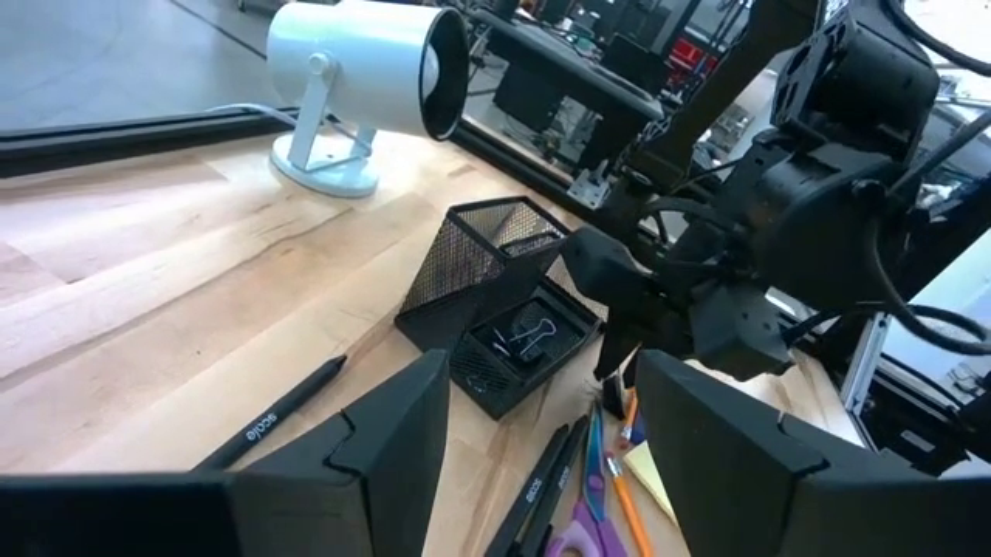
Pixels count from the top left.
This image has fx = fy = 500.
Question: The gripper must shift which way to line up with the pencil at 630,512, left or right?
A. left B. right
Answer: B

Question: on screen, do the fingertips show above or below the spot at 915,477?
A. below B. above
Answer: B

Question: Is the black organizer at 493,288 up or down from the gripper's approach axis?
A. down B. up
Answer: A

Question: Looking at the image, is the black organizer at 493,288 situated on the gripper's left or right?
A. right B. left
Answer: B

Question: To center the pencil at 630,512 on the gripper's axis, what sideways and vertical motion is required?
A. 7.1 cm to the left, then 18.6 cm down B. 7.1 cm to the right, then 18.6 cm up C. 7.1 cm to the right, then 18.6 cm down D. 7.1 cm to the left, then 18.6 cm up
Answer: C

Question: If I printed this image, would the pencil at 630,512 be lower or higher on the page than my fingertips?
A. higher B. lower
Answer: B

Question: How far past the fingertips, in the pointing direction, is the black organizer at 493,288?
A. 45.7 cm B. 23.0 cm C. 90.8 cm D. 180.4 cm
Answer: B

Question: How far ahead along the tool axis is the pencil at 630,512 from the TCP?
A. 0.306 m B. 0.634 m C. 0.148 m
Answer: C

